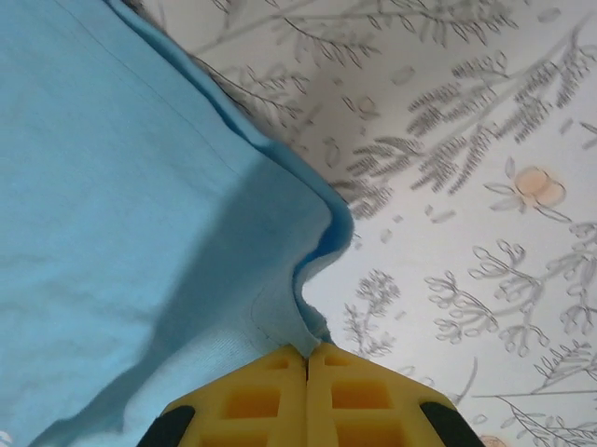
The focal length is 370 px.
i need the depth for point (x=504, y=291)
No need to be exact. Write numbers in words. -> fifteen centimetres
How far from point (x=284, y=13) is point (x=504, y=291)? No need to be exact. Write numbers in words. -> fourteen centimetres
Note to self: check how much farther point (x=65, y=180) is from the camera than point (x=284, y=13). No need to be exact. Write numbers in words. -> five centimetres
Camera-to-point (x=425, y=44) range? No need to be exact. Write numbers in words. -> thirteen centimetres
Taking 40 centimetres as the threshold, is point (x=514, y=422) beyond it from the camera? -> no
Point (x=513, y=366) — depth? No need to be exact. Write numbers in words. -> sixteen centimetres
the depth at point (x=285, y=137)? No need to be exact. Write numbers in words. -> fifteen centimetres
